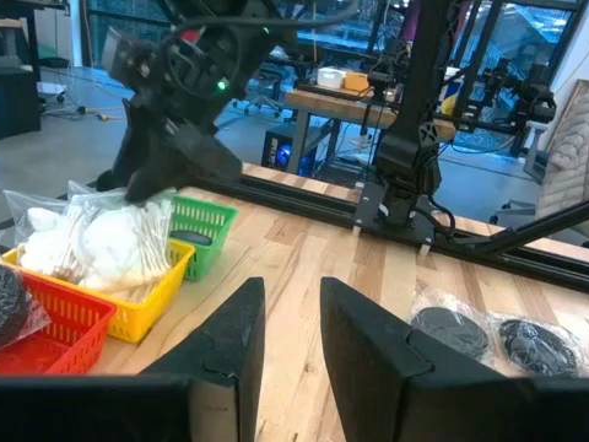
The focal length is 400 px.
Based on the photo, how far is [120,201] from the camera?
36.9cm

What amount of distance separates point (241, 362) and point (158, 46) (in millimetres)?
305

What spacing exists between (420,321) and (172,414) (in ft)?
1.508

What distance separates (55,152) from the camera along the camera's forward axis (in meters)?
2.837

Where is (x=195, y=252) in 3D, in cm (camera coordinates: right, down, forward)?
(-10.9, 3.4, 42.7)

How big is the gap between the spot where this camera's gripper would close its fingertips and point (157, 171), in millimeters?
269

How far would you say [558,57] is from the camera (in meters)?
3.536

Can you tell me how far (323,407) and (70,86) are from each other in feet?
16.776

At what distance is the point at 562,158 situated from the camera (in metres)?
2.467

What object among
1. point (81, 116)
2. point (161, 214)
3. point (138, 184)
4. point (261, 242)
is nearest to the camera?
point (138, 184)

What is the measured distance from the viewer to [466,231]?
69.3 centimetres

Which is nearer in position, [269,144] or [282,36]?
[282,36]

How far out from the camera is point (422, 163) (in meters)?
0.590

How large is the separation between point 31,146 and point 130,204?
3.163 meters

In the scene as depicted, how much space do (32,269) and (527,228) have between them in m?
0.633

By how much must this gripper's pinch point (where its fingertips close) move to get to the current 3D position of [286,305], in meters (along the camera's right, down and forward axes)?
(-0.011, 0.076, 0.344)

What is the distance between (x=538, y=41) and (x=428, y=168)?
3806 millimetres

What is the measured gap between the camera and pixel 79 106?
3.867m

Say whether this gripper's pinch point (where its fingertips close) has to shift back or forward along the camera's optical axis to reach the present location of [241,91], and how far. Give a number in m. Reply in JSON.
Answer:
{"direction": "forward", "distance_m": 0.235}

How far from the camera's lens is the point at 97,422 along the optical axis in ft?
0.109

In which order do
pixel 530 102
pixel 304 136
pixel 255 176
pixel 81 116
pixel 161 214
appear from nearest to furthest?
1. pixel 161 214
2. pixel 255 176
3. pixel 530 102
4. pixel 304 136
5. pixel 81 116

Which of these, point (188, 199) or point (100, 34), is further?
point (100, 34)

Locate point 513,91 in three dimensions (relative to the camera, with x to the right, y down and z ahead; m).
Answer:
(1.019, -0.606, 1.941)

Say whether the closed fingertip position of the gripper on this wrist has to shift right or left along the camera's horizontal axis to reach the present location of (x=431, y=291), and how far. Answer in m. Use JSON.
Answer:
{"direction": "right", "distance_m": 0.176}

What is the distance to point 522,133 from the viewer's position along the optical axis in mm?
1858

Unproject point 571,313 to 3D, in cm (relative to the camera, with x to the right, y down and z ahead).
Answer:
(36.2, 12.2, 54.8)
